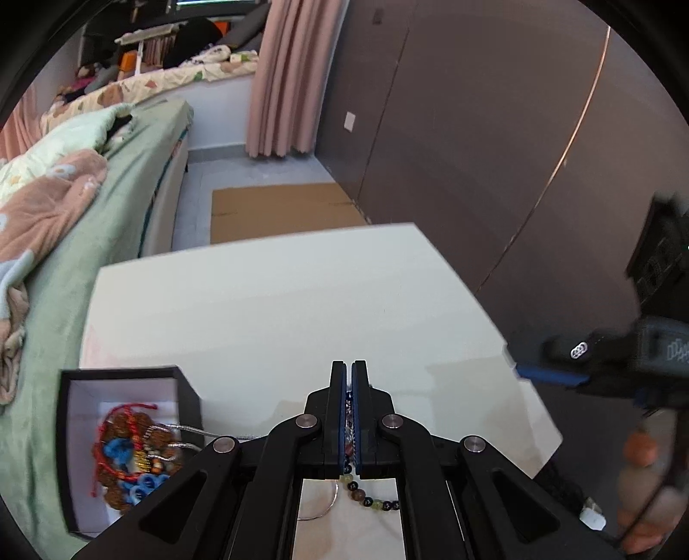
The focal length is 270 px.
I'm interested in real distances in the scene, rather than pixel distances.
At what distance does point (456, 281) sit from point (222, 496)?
1.072 ft

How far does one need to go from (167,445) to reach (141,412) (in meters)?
0.032

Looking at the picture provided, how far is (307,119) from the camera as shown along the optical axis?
128.4 centimetres

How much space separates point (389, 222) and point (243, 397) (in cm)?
94.2

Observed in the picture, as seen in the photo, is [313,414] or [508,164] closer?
[313,414]

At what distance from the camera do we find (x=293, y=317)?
0.240m

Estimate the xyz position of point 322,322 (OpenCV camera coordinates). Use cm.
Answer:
(-2.2, 2.0, 24.3)

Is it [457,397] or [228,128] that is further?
[228,128]

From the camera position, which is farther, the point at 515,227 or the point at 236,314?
the point at 515,227

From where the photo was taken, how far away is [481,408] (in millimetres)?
210

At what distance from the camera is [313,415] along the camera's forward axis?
0.080m

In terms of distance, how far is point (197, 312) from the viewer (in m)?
0.218

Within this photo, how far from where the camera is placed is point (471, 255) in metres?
0.682

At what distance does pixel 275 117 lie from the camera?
1186 mm

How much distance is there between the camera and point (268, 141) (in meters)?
1.282

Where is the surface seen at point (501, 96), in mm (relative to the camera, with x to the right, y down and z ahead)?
(391, -513, 436)

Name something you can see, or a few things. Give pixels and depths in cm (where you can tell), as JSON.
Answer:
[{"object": "silver chain", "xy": [186, 428]}, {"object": "black jewelry box", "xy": [189, 406], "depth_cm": 13.8}, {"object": "beaded bracelet", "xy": [366, 500]}]
